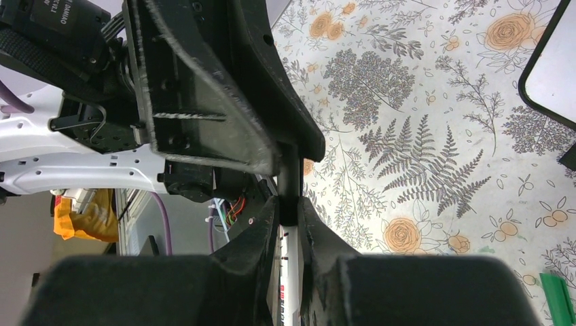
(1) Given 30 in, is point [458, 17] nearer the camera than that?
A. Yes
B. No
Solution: A
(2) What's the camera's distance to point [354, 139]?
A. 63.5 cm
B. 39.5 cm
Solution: B
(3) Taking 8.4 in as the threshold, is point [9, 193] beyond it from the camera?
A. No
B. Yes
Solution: B
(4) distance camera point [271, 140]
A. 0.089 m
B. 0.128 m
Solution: B
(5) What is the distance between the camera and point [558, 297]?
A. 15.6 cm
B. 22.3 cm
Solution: B
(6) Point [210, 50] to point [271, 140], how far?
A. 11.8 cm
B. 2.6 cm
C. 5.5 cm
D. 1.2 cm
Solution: C
